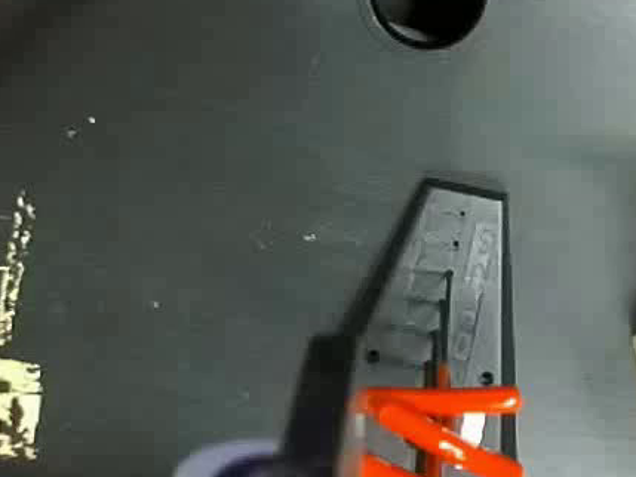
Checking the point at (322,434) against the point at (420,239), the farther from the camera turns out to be the point at (420,239).
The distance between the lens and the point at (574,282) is 71 cm.
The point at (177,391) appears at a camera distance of 78 cm.
